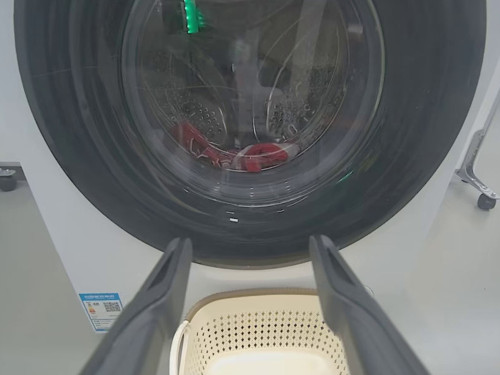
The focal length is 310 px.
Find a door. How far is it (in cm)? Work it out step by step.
Location: (425, 130)
Opposite edges: (35, 120), (463, 120)
Span in pixels = 463 - 35 = 428 px
Actual span: about 45.5 cm
Distance from the camera = focal length * actual span / span in pixels = 310 * 45.5 / 428 = 33.0 cm
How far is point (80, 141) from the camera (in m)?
0.331
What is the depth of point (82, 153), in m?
0.336
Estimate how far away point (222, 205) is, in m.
0.407
